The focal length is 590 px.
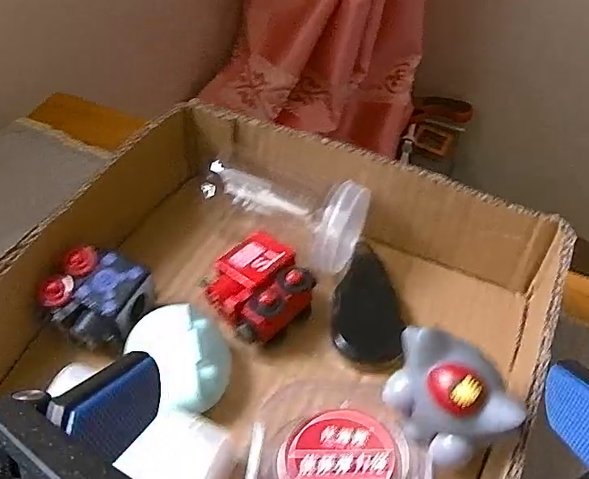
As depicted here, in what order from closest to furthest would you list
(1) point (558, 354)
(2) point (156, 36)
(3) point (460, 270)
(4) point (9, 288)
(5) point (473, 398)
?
(5) point (473, 398), (4) point (9, 288), (1) point (558, 354), (3) point (460, 270), (2) point (156, 36)

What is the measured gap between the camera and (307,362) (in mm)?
318

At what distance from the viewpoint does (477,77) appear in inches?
39.10

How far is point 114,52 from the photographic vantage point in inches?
25.52

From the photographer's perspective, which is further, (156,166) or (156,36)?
(156,36)

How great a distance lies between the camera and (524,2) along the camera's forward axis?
86.6 cm

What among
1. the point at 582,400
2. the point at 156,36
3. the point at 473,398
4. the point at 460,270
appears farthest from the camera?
the point at 156,36

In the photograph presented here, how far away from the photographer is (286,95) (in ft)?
2.44

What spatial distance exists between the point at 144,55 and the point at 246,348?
49.7 cm

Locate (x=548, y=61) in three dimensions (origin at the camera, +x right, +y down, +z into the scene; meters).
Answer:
(0.417, -0.297, 0.908)

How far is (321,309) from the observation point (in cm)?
34.1

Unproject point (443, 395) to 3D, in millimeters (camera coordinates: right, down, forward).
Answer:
(52, 56, 205)

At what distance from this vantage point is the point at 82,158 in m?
0.44

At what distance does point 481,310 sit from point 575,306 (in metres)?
0.07

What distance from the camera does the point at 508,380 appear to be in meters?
0.31

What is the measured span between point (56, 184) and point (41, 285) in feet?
0.47

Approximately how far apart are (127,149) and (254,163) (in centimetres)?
8.0

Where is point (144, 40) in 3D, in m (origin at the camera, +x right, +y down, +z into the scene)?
(-0.184, -0.236, 0.684)

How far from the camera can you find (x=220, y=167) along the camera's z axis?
355 millimetres

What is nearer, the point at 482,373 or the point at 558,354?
the point at 482,373

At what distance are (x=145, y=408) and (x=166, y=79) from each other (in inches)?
27.62

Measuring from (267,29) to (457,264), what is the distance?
0.52 m

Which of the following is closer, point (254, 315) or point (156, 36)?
point (254, 315)
